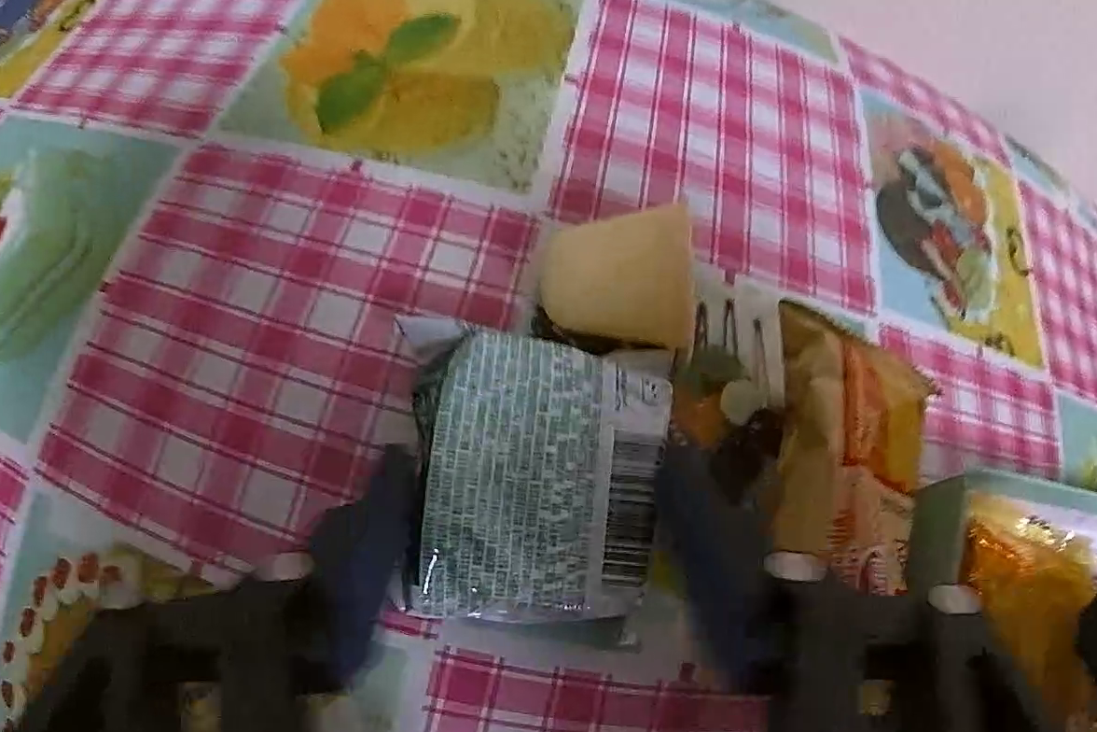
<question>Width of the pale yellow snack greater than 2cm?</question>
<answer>Yes.</answer>
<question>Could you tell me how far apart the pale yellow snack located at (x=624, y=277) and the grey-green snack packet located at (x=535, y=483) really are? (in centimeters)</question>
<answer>approx 5.1cm</answer>
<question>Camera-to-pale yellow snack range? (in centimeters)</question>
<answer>It's about 13.0cm away.</answer>
